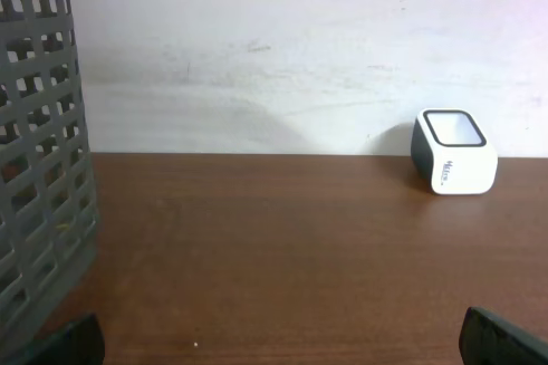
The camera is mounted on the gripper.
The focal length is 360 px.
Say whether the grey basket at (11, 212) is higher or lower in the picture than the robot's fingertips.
Higher.
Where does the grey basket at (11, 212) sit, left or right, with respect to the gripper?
Left.
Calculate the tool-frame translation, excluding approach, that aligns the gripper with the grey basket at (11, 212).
Left by 18.8 cm, down by 4.3 cm.
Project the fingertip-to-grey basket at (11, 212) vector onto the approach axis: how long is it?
About 14.8 cm.
